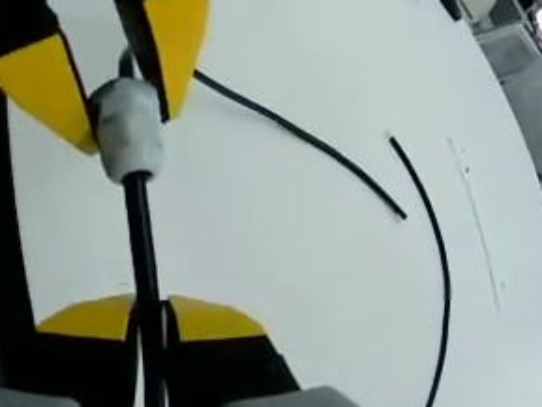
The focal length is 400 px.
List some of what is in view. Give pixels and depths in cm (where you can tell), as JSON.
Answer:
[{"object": "gland", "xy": [128, 130], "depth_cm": 10.3}, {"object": "cable", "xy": [143, 233]}]

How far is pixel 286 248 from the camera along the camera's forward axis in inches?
11.84

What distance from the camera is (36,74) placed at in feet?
0.271

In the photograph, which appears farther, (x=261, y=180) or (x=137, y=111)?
(x=261, y=180)

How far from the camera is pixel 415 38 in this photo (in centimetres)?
64.9

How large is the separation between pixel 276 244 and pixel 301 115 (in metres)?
0.131

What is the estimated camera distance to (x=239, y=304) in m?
0.261

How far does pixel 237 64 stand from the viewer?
1.093ft

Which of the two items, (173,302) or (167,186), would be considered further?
(167,186)

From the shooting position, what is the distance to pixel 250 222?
0.943 ft

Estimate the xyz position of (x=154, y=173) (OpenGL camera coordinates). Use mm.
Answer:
(-32, 8, -107)

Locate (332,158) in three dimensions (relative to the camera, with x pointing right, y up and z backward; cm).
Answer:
(5.9, 4.0, -37.0)

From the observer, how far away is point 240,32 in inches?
13.88

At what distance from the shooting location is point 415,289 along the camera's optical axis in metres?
0.392

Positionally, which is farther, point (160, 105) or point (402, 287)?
point (402, 287)

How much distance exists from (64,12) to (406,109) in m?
0.428

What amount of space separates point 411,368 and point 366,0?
1.735 ft

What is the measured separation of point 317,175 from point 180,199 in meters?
0.137
